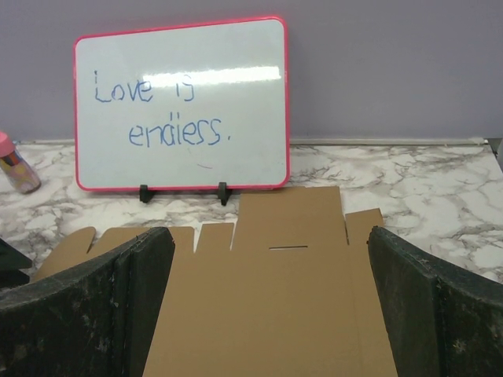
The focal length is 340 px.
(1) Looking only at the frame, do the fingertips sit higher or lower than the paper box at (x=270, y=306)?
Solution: higher
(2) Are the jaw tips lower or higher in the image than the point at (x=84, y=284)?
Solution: higher
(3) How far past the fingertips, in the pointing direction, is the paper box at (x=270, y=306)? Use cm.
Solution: approx. 9.5 cm
